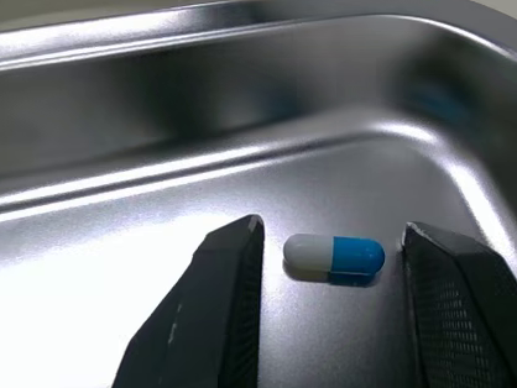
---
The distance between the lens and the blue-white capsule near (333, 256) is 10.0 centimetres.
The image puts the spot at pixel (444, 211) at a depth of 10.6 centimetres.
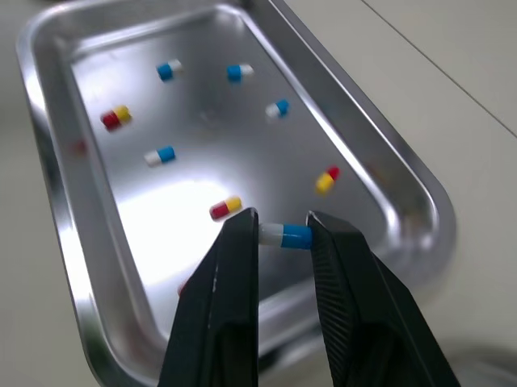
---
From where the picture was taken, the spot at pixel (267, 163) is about 22.3 centimetres away.
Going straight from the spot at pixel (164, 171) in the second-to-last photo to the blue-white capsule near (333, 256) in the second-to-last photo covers 4.2 centimetres.
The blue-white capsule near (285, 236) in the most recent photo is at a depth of 9.3 centimetres.
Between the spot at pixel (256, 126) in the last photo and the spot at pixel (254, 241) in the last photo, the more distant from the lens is the spot at pixel (256, 126) in the last photo.
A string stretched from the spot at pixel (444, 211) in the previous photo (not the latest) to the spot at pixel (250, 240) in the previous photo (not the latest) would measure 4.8 centimetres.
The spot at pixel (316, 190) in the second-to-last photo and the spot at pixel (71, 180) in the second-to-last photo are 5.4 centimetres apart.
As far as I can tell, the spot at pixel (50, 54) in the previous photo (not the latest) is 9.4 centimetres from the camera.
